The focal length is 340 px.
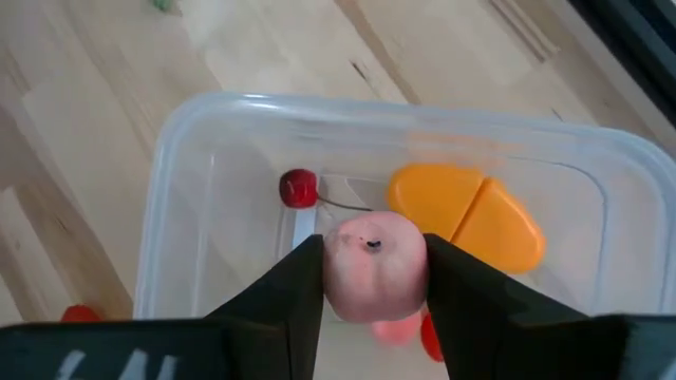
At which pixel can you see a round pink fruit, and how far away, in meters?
[376,277], 0.087 meters

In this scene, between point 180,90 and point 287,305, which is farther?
point 180,90

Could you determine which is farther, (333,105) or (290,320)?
(333,105)

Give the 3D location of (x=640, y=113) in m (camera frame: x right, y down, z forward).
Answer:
(0.149, -0.039, 0.171)

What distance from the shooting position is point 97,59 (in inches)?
9.43

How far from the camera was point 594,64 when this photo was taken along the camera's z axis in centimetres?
17.6

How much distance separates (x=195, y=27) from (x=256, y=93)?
0.207 ft

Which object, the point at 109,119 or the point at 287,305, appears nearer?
the point at 287,305

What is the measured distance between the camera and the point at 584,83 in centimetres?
17.6

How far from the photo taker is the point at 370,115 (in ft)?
0.39

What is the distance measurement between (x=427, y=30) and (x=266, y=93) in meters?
0.10

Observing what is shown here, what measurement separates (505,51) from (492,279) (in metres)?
0.16

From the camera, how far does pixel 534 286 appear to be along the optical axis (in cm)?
18.0

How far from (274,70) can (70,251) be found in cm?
19.4

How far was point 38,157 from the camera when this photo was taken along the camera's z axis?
0.25 m

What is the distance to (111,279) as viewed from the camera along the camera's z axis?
0.23m

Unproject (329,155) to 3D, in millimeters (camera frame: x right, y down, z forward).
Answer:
(-9, -21, 204)

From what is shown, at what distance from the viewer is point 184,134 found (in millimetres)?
131

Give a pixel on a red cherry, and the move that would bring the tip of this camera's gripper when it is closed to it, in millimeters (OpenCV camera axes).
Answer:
(299,189), offset (-36, -20, 84)
